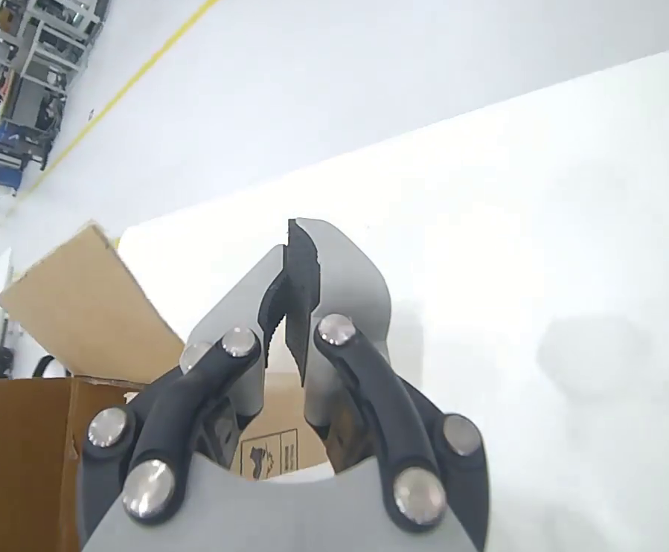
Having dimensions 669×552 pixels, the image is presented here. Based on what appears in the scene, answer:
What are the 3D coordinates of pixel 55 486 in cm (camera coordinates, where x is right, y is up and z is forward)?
(-30.5, -23.3, 35.7)

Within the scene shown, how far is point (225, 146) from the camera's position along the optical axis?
62.79 inches

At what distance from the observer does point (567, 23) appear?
32.07 inches

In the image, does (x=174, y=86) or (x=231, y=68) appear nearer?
(x=231, y=68)

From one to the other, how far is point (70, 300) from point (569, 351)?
322mm

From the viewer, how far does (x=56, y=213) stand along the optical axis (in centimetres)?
335.8

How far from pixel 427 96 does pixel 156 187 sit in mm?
1656

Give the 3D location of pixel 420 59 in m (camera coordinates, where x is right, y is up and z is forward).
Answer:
(0.254, 0.645, 1.037)

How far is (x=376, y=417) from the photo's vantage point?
7.2 centimetres

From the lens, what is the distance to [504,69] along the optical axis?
0.891 meters

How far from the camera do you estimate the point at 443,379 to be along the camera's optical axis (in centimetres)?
29.3

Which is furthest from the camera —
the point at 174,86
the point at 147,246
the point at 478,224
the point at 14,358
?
the point at 14,358

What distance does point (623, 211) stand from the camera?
232 millimetres

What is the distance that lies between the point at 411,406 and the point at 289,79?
61.39 inches

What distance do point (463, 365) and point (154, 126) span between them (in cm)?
247.7

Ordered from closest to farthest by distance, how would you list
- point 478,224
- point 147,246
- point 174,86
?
point 478,224 → point 147,246 → point 174,86

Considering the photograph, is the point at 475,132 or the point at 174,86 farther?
the point at 174,86

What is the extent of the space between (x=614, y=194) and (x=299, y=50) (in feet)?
4.794

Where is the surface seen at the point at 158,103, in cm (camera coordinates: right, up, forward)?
(-118.6, 114.6, 215.7)

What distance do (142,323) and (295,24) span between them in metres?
1.636

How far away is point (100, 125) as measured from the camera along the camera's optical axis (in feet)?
9.487

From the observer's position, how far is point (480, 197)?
0.943ft

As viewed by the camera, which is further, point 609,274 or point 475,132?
point 475,132
